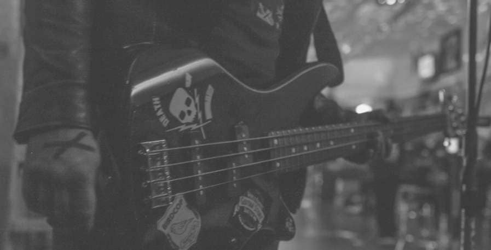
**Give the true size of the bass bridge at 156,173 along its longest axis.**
approx. 0.077 metres

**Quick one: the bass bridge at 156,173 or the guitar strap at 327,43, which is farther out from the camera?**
the guitar strap

